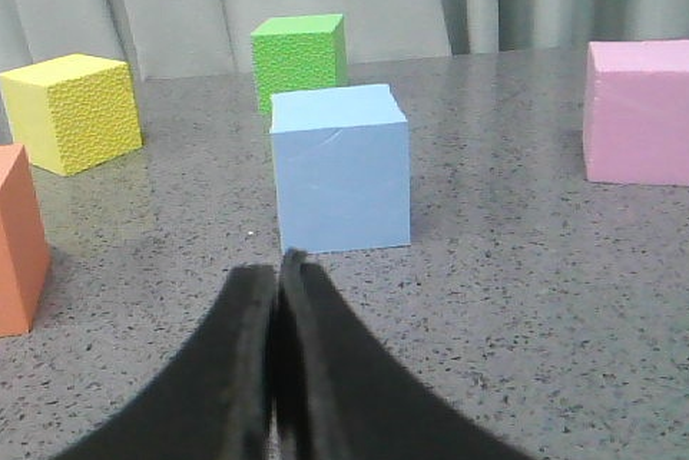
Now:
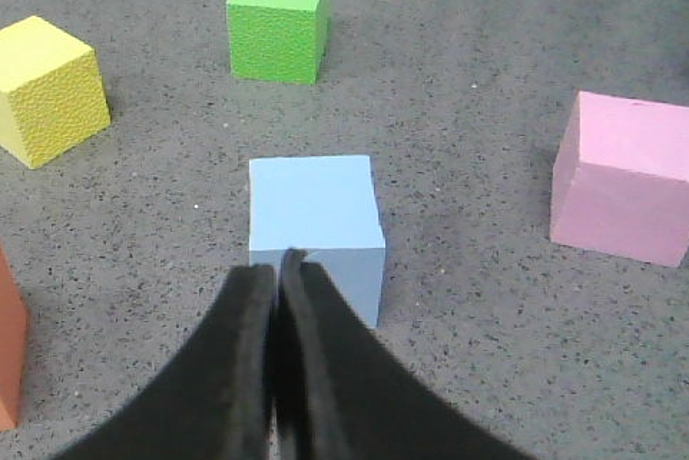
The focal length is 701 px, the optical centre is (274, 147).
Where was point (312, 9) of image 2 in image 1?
[329, 31]
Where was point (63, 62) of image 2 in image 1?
[99, 69]
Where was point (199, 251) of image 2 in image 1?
[226, 211]
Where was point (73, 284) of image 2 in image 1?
[98, 239]
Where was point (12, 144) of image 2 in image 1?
[46, 154]
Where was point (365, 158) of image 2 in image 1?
[386, 86]
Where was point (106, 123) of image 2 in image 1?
[138, 145]
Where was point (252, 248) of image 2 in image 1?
[275, 132]
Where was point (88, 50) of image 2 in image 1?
[122, 63]
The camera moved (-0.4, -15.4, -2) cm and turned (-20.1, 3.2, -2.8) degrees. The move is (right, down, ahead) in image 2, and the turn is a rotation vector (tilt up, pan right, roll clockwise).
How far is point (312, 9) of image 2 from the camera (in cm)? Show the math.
In image 1: (329, 31)
Lens distortion: small
With the camera's turn undone = (329, 31) rotated by (20.1, -3.2, 2.8) degrees = (307, -246)
Disparity in y = -246 − 9 = -255 px
Pixels from centre = -246 − 147 = -393 px
Depth = (focal length × move down − pixels from centre × move ahead) ÷ disparity = (701 × (-15.4) − (-393) × (-2)) ÷ (-255) = (-10795.4 − 786) ÷ (-255) = -11581.4 ÷ (-255) = 45.4 cm
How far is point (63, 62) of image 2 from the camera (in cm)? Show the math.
In image 1: (99, 69)
Lens distortion: small
With the camera's turn undone = (99, 69) rotated by (20.1, -3.2, 2.8) degrees = (45, -217)
Disparity in y = -217 − 62 = -279 px
Pixels from centre = -217 − 147 = -364 px
Depth = (focal length × move down − pixels from centre × move ahead) ÷ disparity = (701 × (-15.4) − (-364) × (-2)) ÷ (-279) = (-10795.4 − 728) ÷ (-279) = -11523.4 ÷ (-279) = 41.3 cm
